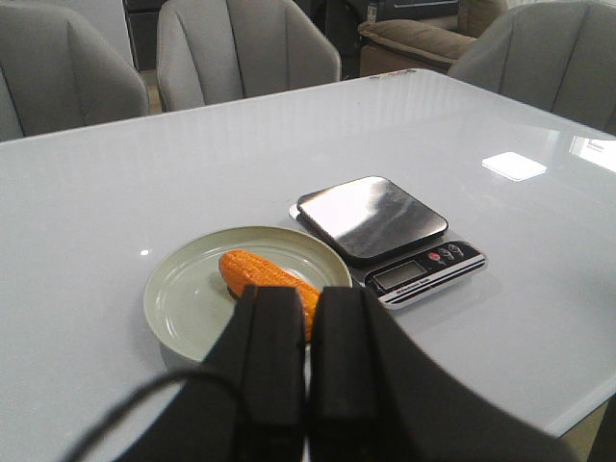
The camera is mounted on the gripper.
- farther one between the surface at [518, 195] and the surface at [283, 106]: The surface at [283, 106].
- real distance the surface at [518, 195] to the surface at [124, 169]: 22.8 inches.
- Distance (the surface at [101, 179], the surface at [283, 106]): 15.8 inches.
